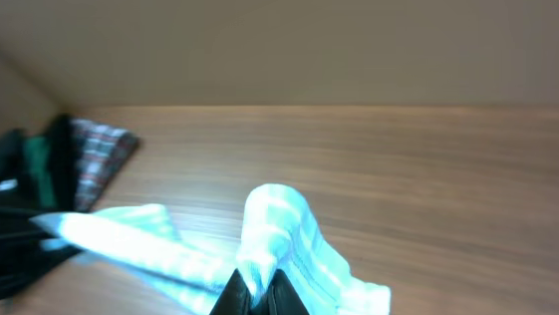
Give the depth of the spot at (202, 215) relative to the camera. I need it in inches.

~21.4 in

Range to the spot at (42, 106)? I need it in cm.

~86.0 cm

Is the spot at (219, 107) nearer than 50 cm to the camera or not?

nope

